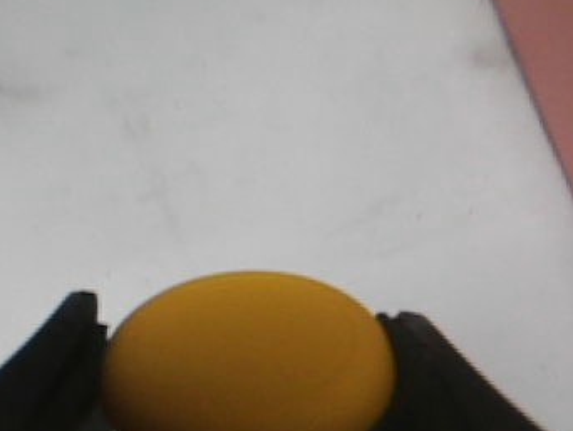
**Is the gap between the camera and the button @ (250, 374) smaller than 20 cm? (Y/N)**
Y.

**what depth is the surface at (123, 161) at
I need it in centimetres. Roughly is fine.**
27

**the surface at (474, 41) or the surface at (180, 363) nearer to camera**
surface at (180, 363)

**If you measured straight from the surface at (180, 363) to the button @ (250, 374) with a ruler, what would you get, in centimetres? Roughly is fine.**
1

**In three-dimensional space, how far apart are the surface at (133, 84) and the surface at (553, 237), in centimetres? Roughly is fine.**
15

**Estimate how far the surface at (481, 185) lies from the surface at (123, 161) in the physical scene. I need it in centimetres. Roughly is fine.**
12

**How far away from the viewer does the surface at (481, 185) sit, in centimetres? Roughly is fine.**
28

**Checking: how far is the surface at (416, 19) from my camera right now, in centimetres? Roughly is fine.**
30

